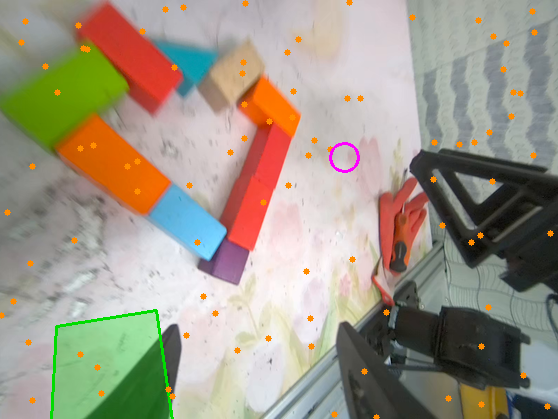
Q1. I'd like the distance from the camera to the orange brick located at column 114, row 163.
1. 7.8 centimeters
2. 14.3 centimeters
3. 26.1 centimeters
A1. 2

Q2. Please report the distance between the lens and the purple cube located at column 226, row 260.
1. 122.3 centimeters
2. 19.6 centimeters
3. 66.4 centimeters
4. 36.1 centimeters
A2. 2

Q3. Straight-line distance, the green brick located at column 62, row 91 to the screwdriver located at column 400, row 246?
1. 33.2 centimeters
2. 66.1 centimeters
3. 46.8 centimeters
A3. 3

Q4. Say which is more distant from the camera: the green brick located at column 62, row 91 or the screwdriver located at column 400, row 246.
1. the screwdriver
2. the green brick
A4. 1

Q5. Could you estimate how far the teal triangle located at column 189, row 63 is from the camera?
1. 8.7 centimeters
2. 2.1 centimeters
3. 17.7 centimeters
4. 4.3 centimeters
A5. 3

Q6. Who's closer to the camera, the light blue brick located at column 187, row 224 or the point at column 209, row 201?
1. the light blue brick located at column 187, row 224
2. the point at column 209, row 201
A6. 1

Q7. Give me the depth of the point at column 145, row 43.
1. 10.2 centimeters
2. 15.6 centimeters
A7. 2

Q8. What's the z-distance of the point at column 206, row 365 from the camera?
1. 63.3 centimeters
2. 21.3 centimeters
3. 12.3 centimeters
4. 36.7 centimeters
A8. 2

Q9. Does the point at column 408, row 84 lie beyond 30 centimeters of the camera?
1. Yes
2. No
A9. 1

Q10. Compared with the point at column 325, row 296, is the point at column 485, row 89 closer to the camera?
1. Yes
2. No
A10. 2

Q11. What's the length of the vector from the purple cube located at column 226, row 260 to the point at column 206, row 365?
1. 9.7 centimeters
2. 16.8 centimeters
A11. 1

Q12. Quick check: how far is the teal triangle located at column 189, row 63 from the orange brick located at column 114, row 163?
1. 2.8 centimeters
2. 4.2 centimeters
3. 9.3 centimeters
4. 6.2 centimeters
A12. 3

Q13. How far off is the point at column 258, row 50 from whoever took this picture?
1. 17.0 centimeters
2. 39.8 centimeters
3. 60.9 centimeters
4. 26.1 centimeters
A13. 4

